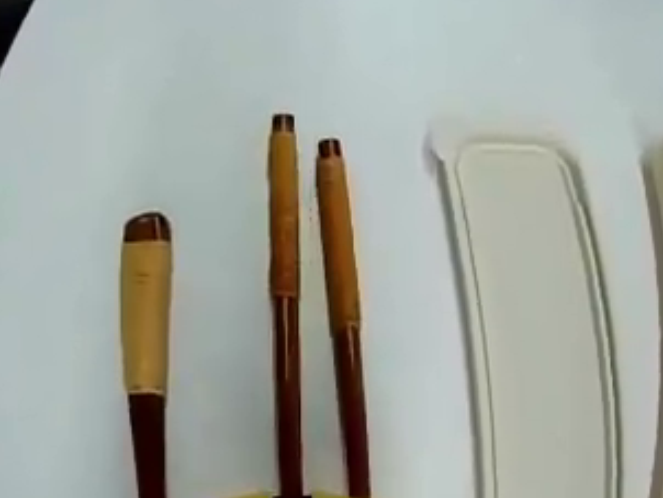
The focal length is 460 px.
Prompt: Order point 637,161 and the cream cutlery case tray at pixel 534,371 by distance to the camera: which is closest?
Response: cream cutlery case tray at pixel 534,371

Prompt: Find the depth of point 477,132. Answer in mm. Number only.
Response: 157

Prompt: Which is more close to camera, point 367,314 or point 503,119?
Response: point 367,314

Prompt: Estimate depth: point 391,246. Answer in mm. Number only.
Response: 142

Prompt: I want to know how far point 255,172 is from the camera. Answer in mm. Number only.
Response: 147

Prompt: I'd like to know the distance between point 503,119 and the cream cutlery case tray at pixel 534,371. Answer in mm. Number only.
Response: 90

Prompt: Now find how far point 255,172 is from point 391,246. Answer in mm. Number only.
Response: 49

